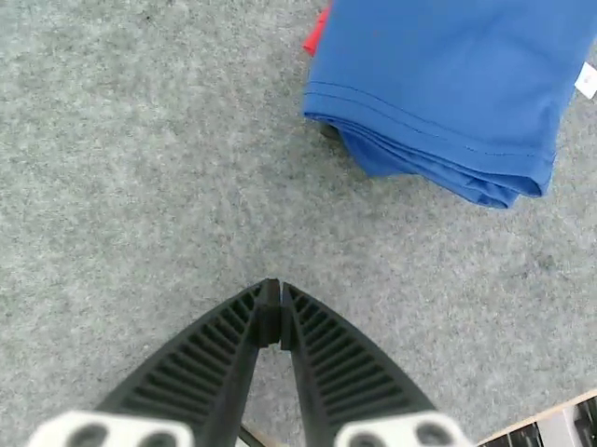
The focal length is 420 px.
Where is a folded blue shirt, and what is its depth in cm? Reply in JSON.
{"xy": [448, 84], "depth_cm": 23.8}
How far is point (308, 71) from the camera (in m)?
0.283
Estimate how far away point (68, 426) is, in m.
0.070
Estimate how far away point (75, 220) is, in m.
0.255
